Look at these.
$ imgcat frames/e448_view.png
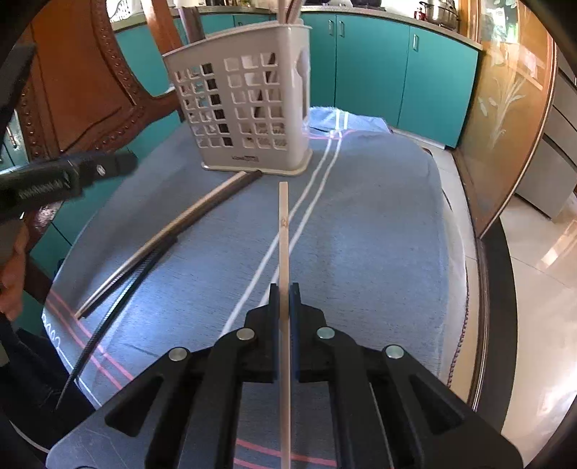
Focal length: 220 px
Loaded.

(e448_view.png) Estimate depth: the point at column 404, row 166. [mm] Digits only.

211

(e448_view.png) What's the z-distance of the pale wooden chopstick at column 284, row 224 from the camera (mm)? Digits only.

157

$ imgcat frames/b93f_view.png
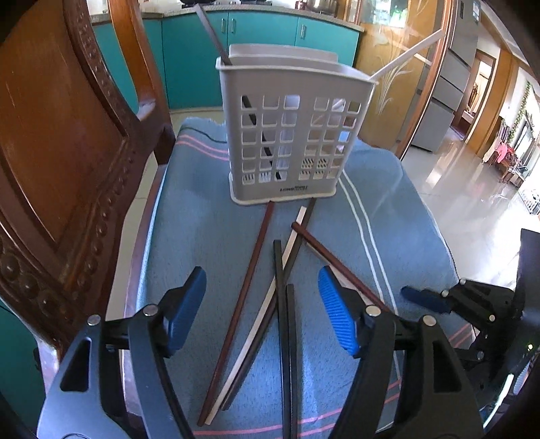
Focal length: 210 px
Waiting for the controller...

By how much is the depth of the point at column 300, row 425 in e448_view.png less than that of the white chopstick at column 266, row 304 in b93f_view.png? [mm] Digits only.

72

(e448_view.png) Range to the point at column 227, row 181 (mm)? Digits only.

227

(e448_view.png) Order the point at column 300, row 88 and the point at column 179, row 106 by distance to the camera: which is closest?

point at column 300, row 88

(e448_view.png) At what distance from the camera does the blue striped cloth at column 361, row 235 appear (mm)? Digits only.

174

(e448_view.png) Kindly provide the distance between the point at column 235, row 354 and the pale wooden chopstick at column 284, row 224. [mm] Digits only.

105

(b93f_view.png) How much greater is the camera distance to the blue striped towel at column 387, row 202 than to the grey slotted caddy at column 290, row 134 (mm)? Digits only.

72

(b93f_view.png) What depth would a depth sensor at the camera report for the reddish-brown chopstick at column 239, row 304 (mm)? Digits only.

163

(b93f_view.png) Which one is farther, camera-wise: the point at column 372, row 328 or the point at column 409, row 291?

point at column 409, row 291

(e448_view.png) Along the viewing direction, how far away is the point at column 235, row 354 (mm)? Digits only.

65

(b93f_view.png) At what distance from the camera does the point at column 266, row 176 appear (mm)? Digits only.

214

